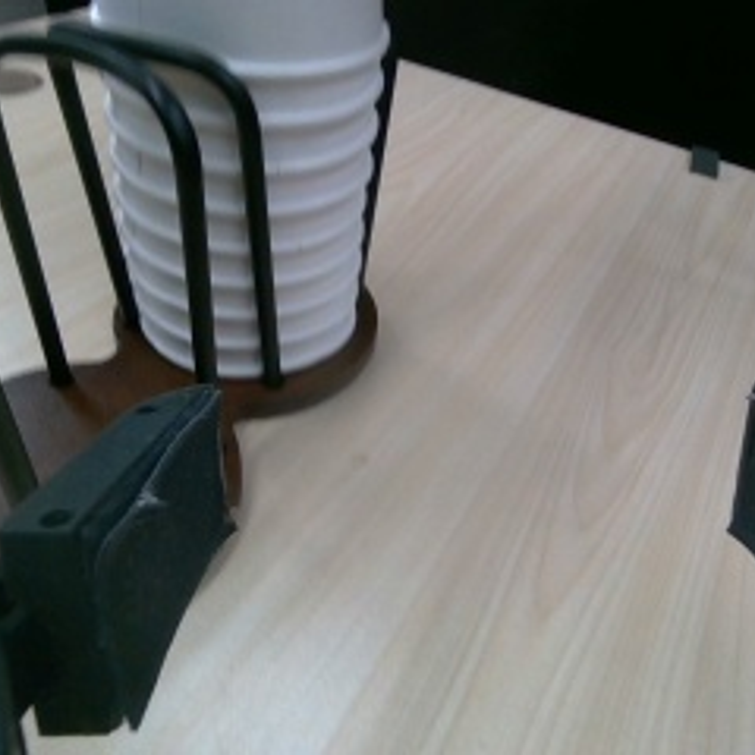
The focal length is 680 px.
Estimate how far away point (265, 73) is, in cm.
18.0
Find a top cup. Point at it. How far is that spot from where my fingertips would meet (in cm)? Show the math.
Where the fingertips would meet: pixel (477, 416), depth ≈ 11.2 cm
Top cup: pixel (306, 33), depth ≈ 18.1 cm
Forward = object depth - fingertip depth = 18.1 - 11.2 = 6.9 cm
Right of the fingertips ≈ -3.9 cm
Down from the fingertips ≈ -9.8 cm
Total distance = √(forward² + right² + down²) = √(6.9² + (-3.9)² + (-9.8)²) = 12.6 cm
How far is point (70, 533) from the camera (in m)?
0.06
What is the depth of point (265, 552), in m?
0.21
